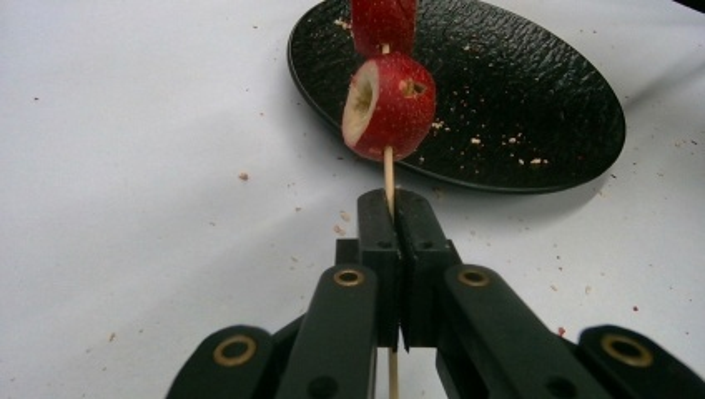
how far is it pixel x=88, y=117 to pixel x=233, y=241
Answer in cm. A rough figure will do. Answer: 11 centimeters
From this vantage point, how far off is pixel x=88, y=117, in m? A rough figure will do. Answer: 0.19 meters
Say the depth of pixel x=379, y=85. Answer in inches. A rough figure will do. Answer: 3 inches
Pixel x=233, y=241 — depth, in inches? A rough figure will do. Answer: 6 inches
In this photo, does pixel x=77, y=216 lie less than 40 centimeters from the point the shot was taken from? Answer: yep
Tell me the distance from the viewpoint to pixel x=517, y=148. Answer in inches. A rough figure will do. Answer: 8 inches
